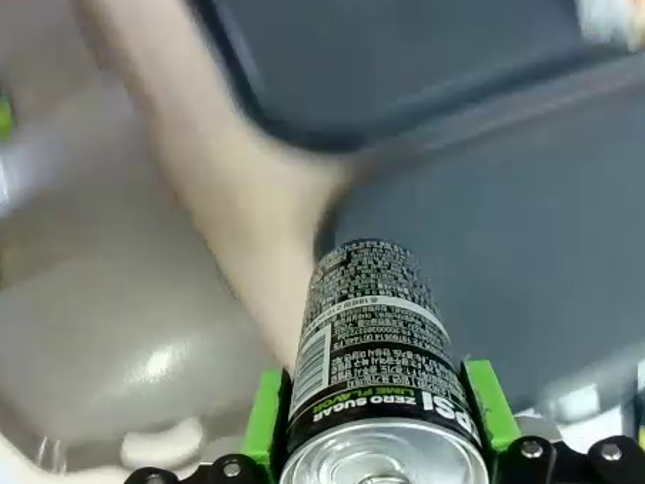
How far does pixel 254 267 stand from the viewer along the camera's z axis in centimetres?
33.3

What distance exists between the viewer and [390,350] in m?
0.125

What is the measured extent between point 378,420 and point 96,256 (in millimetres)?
275

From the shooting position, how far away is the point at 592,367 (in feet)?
1.300

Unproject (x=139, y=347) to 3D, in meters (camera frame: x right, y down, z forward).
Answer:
(-0.137, 0.077, 0.361)

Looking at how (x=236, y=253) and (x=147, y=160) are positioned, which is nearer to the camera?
(x=147, y=160)

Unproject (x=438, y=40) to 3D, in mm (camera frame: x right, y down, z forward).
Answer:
(63, -112, 266)

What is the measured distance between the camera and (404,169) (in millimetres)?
302

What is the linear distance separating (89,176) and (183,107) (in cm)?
7.5

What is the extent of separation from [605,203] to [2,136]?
392 millimetres

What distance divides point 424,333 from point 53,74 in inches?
10.10

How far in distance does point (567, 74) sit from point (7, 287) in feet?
1.331

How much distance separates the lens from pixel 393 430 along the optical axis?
0.338ft

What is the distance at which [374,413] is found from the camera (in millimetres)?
105

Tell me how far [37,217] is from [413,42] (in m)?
0.258

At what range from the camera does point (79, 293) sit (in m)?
0.336

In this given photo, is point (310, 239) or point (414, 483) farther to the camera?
point (310, 239)

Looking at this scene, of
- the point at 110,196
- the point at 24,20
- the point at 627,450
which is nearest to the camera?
the point at 627,450

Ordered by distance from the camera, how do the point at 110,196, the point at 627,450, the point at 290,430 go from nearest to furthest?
the point at 627,450 < the point at 290,430 < the point at 110,196

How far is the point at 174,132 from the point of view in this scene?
28.8 centimetres

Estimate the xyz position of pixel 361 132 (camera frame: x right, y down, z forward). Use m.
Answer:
(0.022, -0.063, 0.290)

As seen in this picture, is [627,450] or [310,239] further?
[310,239]

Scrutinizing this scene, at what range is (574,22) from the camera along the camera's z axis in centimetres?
25.9
